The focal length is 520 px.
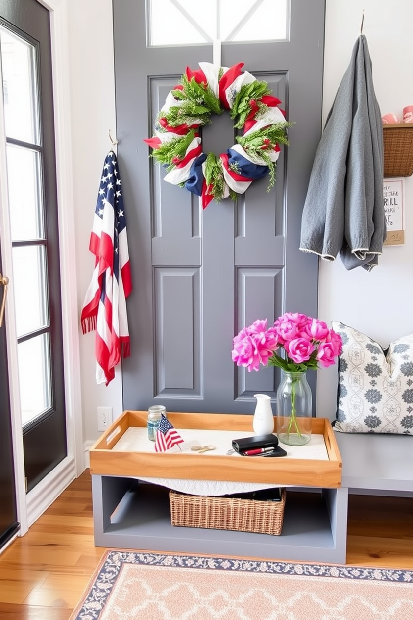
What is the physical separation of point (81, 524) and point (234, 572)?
683 mm

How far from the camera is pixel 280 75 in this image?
7.21 ft

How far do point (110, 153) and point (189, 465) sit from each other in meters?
1.35

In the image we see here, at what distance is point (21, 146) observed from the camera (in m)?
2.04

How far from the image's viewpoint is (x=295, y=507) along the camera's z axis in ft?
7.06

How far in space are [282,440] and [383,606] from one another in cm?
66

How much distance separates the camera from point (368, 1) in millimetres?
2131

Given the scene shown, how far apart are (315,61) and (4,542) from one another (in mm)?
2236

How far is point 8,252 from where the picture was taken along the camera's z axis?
6.28 feet

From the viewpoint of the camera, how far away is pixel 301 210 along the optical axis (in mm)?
2236

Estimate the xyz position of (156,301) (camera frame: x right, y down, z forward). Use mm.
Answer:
(-231, -38, 2399)

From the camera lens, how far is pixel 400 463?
1.91 m

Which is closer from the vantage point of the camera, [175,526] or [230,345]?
[175,526]

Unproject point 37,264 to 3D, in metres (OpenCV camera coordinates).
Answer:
(-0.72, -0.19, 2.23)

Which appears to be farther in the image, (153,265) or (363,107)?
(153,265)

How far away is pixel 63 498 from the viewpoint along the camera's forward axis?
7.59 feet

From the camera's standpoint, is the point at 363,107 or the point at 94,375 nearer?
the point at 363,107

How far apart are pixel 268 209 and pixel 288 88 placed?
50cm

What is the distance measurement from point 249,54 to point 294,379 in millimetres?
1352

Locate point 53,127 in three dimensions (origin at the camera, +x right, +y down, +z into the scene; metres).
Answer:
(-0.67, -0.79, 2.28)

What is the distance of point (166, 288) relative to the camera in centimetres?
237
